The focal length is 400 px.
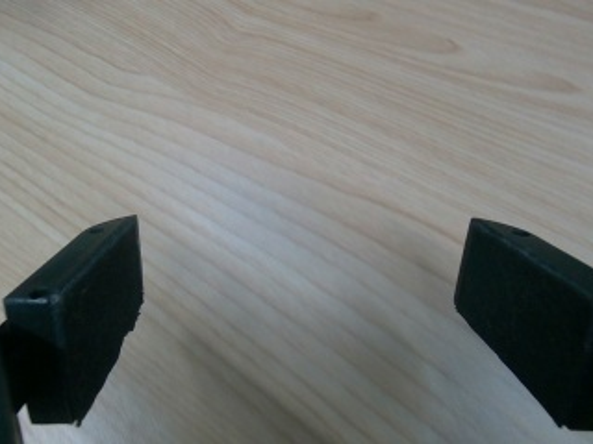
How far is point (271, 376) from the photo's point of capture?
0.365ft

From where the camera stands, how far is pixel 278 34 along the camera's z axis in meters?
0.19

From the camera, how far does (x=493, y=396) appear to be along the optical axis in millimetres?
113

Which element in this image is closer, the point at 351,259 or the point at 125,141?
the point at 351,259

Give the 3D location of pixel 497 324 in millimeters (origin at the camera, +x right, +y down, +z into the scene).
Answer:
(41, 21, 86)

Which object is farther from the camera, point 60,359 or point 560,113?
point 560,113

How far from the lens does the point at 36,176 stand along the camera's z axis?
14.2cm

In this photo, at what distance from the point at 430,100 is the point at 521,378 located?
0.398 ft

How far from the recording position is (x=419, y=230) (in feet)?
0.45

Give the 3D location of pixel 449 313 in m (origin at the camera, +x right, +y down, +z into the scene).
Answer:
(0.045, 0.027, 0.124)

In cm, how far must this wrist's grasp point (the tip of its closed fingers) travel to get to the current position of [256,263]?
2.1

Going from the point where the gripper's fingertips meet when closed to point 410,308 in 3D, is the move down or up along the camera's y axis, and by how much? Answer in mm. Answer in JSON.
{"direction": "down", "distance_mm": 19}

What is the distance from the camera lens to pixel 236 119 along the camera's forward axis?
16.1cm

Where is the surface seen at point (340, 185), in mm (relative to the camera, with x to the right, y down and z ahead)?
(15, -13, 146)

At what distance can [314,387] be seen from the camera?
0.363 ft

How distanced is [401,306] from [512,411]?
0.04 meters

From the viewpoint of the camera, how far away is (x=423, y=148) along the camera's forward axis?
0.515ft

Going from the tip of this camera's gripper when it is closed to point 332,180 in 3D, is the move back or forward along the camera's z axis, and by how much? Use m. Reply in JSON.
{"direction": "forward", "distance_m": 0.035}

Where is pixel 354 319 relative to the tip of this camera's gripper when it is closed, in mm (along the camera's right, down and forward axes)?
(19, 22, 9)

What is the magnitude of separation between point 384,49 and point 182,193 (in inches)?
4.56

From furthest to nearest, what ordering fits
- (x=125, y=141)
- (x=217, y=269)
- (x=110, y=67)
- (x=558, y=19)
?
(x=558, y=19), (x=110, y=67), (x=125, y=141), (x=217, y=269)

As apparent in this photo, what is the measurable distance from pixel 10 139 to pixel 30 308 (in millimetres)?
128

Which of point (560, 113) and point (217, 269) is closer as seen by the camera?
point (217, 269)

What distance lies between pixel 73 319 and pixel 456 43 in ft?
0.64

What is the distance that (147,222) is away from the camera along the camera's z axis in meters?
0.13

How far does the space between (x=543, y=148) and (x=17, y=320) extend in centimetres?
17.5

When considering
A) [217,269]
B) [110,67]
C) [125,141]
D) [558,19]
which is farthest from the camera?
[558,19]
